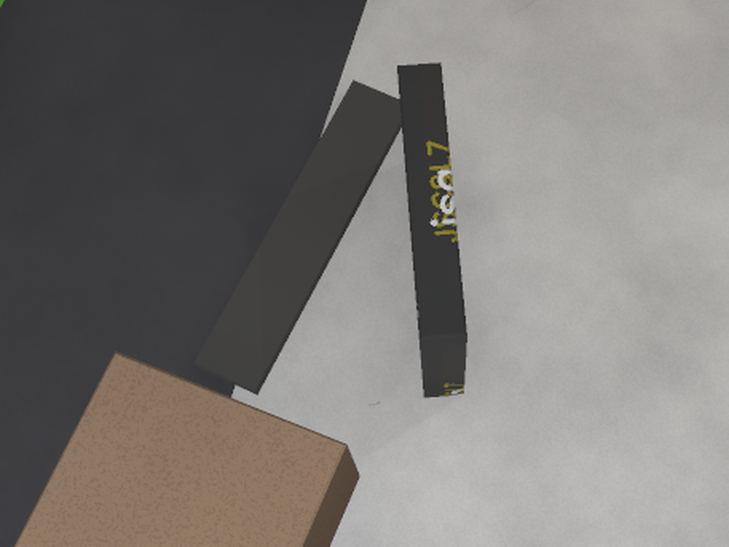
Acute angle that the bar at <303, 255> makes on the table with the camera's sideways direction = 63°
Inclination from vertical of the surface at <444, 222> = 90°
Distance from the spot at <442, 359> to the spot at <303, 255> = 8.1 centimeters
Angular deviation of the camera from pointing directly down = 20°
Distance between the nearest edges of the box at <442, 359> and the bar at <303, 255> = 0.7 centimeters
